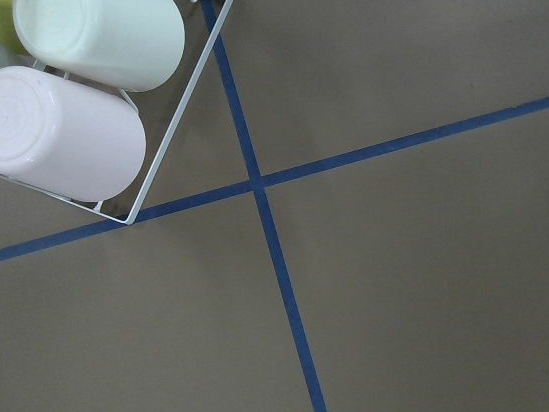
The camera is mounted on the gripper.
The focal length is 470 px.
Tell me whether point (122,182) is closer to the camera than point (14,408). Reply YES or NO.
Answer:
YES.
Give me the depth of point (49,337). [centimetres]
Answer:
38.1
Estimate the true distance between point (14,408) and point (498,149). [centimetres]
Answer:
45.1
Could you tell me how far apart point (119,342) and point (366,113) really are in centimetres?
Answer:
28.1
